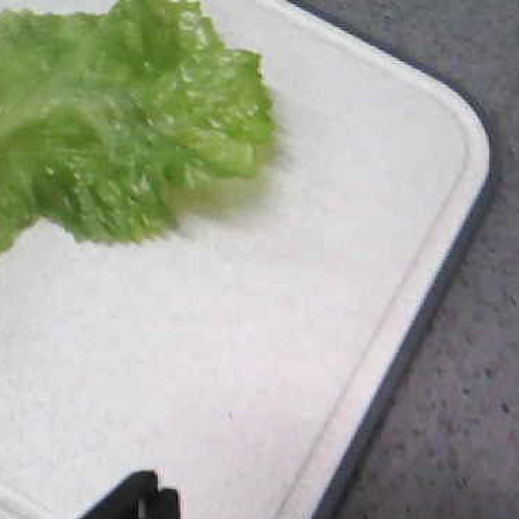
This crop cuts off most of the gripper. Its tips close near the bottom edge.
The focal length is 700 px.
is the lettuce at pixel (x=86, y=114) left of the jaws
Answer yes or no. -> Yes.
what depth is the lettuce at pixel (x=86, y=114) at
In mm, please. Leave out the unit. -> 246
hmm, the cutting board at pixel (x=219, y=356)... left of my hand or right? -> left
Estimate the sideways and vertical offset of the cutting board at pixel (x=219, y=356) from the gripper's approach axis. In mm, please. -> 47 to the left; 25 down
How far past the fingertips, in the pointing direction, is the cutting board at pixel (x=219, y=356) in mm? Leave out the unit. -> 125
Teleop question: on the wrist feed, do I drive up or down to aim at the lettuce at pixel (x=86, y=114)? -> up
